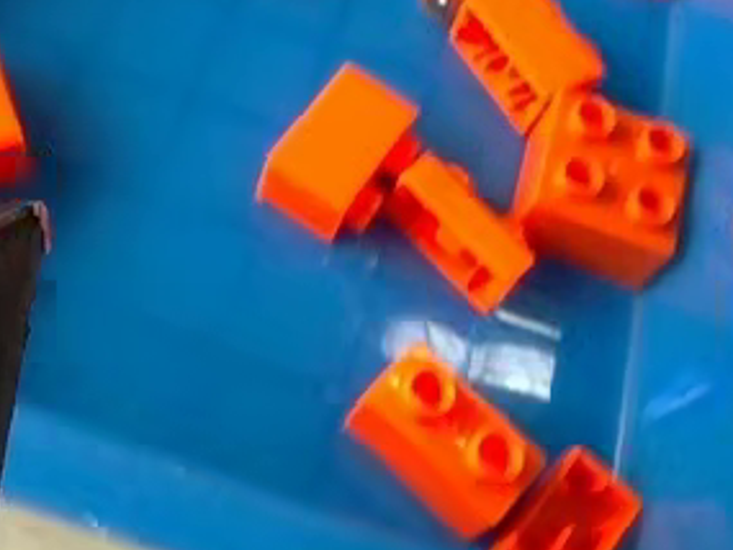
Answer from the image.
Quick one: is the orange brick at (433, 427) under 3 cm wide?
A) Yes
B) No
A
Give me a length estimate for the orange brick at (433, 427).
A) 1.7 cm
B) 2.9 cm
B
